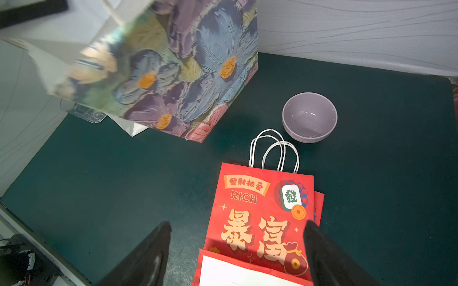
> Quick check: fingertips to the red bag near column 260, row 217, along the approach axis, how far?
I'd say 0.178 metres.
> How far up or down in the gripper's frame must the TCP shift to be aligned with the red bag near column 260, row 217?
The gripper should go 0.207 metres down.
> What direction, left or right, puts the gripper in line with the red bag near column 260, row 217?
I'd say right.
